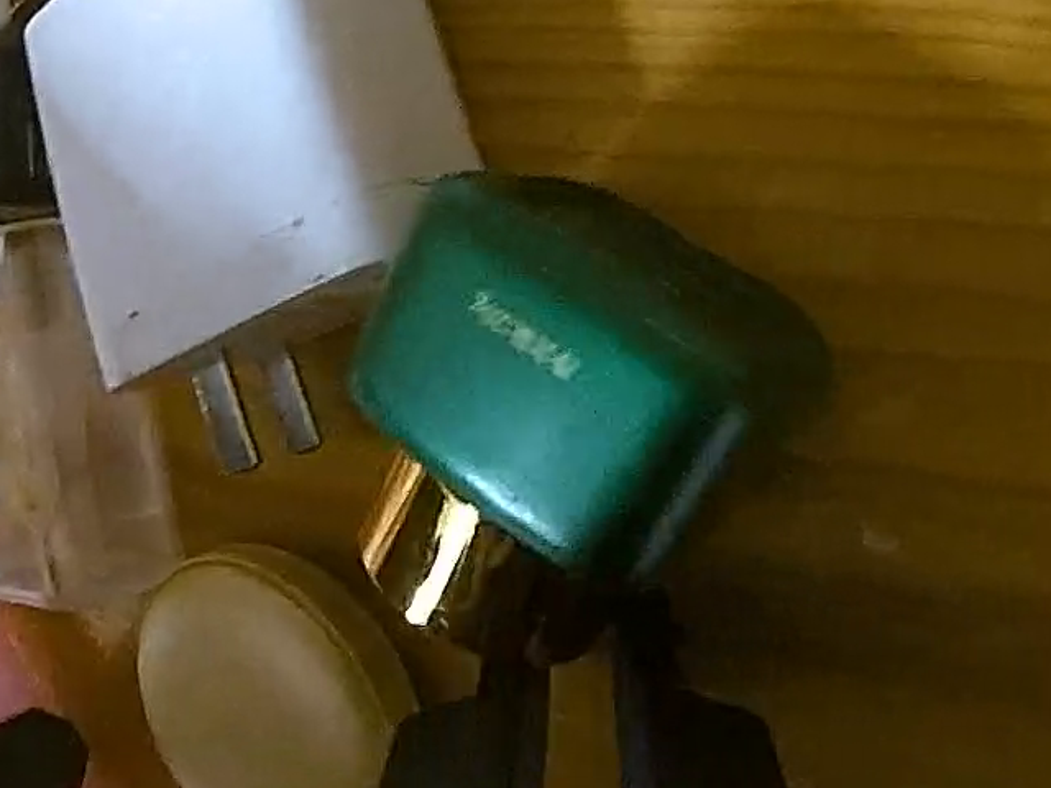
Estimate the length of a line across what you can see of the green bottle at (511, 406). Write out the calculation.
Physical size ≈ 3.5 cm
Endpoints: (369, 323), (693, 514)
Size in pixels = √((693 − 369)² + (514 − 323)²) = 376 px
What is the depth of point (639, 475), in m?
0.085
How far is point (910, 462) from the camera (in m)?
0.112
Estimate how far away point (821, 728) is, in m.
0.120
